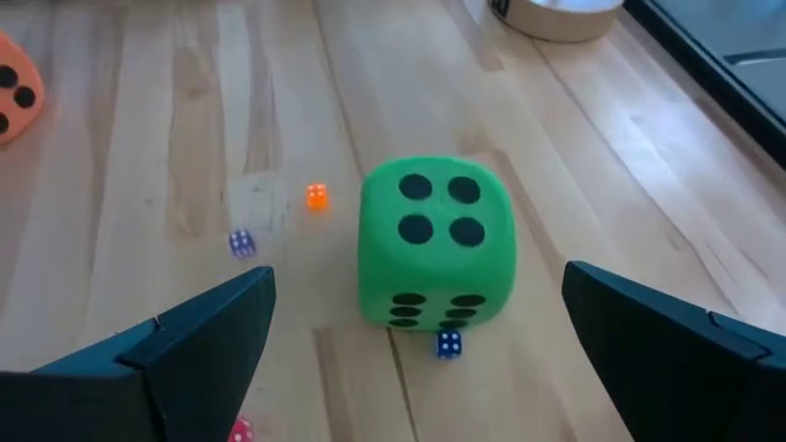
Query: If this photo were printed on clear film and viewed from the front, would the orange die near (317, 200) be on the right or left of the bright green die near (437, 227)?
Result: left
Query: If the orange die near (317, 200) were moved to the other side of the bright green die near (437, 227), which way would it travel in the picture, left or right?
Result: right
